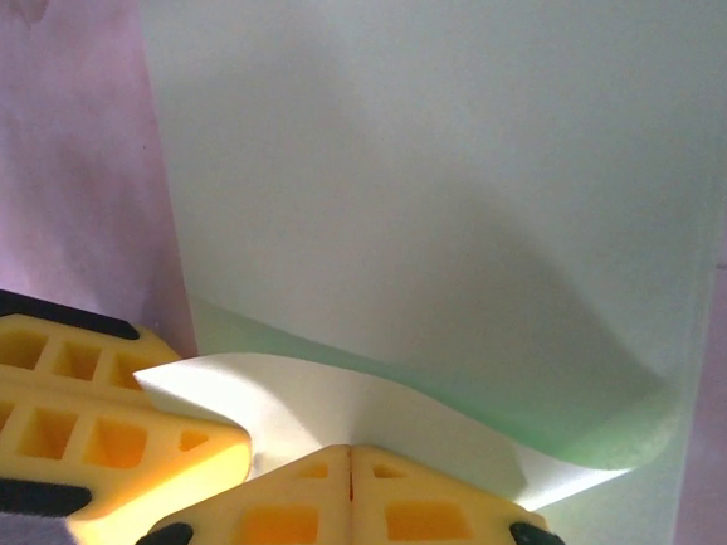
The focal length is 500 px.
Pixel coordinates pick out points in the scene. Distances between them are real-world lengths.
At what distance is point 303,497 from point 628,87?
0.066 m

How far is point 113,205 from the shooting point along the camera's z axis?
130 mm

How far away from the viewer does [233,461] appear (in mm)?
103

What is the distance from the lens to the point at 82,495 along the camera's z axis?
0.264 feet

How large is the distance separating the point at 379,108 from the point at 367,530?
5.8cm

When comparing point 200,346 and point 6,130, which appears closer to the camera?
point 200,346

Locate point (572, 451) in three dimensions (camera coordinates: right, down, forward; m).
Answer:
(0.029, 0.025, 0.068)

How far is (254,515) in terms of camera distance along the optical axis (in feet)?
0.225

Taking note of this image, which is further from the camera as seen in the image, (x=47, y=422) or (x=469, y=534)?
(x=47, y=422)

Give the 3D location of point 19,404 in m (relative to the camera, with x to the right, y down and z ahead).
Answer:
(-0.064, 0.024, 0.088)

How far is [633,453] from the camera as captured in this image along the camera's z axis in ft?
0.208

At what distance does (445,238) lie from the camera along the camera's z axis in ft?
0.237

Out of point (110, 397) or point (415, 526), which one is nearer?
point (415, 526)

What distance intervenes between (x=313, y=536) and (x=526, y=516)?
2.9 cm

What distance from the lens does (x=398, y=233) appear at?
0.253 ft

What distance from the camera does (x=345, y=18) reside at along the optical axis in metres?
0.074

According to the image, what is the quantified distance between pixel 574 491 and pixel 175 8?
11.0 cm
